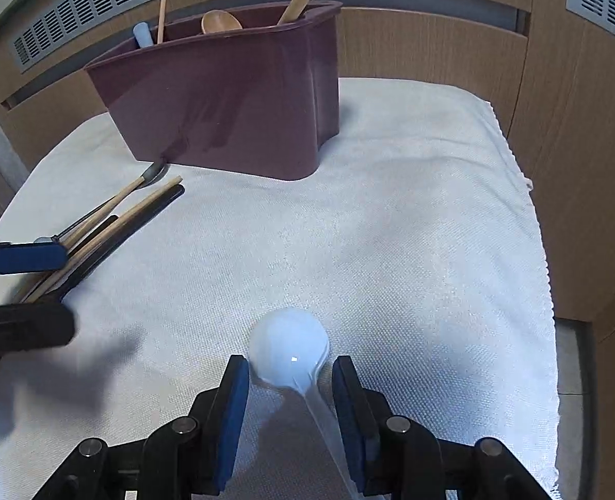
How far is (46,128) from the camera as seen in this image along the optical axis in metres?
0.434

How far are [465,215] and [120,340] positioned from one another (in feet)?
0.653

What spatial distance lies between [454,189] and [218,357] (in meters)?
0.158

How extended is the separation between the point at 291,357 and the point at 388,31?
31.6 centimetres

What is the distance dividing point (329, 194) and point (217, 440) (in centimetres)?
15.3

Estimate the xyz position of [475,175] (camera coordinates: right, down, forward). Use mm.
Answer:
(107, -49, 179)

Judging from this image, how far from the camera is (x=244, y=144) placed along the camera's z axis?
0.194 metres

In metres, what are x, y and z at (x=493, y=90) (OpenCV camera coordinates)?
(0.204, -0.180, 0.274)

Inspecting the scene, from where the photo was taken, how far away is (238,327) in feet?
0.466

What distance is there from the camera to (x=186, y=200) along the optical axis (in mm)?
207

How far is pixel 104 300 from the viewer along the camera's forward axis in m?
0.161

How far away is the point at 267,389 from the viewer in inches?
4.78

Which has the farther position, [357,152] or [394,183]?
[357,152]

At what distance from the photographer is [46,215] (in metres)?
0.233

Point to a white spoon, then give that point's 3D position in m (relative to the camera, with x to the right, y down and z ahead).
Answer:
(289, 344), at (-0.007, 0.038, 0.124)

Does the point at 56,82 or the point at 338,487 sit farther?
the point at 56,82

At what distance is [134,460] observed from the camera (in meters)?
0.060

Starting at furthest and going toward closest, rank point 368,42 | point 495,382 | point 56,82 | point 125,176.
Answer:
point 56,82, point 368,42, point 125,176, point 495,382
